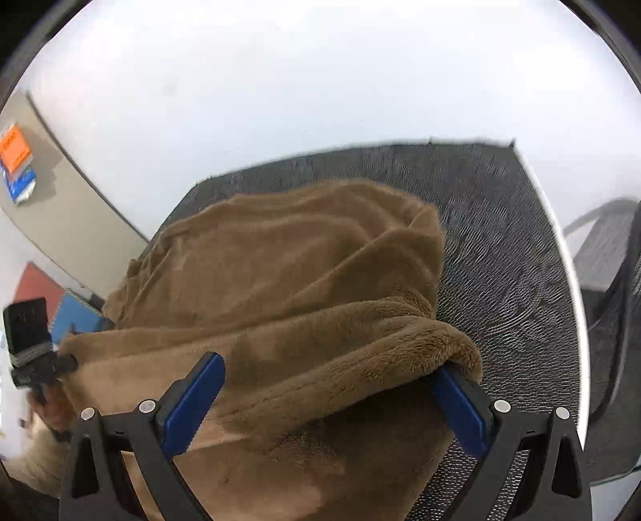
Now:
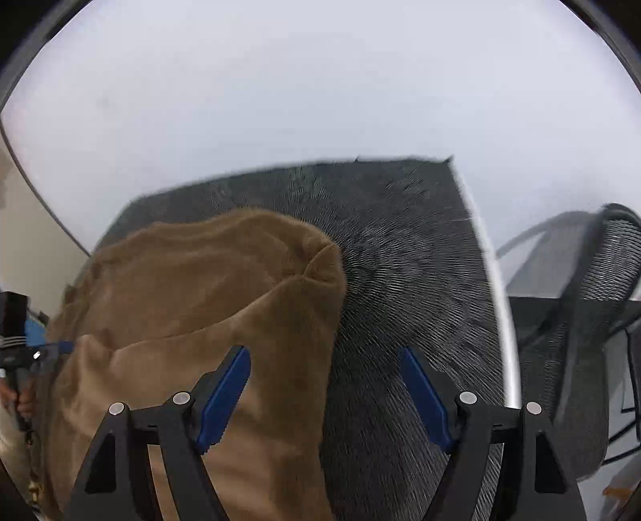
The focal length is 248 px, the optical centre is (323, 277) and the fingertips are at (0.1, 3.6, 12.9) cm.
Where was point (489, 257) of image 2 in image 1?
[558, 231]
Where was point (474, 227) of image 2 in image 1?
[542, 203]
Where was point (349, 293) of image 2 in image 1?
[446, 251]
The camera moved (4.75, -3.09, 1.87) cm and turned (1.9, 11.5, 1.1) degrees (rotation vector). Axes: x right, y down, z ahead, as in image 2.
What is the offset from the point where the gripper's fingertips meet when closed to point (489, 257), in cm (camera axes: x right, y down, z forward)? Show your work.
Match in image 1: (558, 231)
Lens distortion: too large to triangulate
Depth ≈ 21.7 cm
Right of the camera ≈ 17.3 cm
Down from the camera ≈ -2.1 cm
Offset = (right, down, depth) − fingertips = (17.3, -2.1, 21.7) − (0.1, 3.6, 12.9) = (17.2, -5.7, 8.8) cm
Would the fingertips close on that exact spot? no
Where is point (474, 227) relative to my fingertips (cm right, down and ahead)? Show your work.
Match in image 1: (542, 203)
Lens distortion: too large to triangulate
Depth ≈ 24.2 cm
Right of the camera ≈ 17.2 cm
Down from the camera ≈ -5.7 cm
Offset = (right, down, depth) − fingertips = (17.2, -5.7, 24.2) − (0.1, 3.6, 12.9) = (17.1, -9.3, 11.3) cm
Would the fingertips close on that exact spot? no
